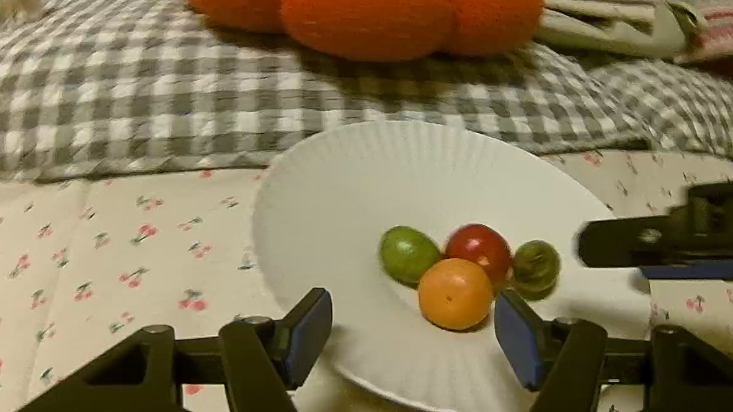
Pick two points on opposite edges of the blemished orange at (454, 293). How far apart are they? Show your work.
True size: about 3.3 cm
Edges: (443, 328), (466, 260)
Size in pixels = sqrt((466 - 443)^2 + (328 - 260)^2) = 72 px
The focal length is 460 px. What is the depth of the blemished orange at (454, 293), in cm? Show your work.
Depth = focal length * true size / size in pixels = 460 * 3.3 / 72 = 21.1 cm
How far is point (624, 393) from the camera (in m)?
0.198
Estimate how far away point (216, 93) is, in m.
0.295
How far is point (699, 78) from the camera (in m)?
0.538
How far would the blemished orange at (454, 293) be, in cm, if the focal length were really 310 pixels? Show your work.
Depth = focal length * true size / size in pixels = 310 * 3.3 / 72 = 14.2 cm
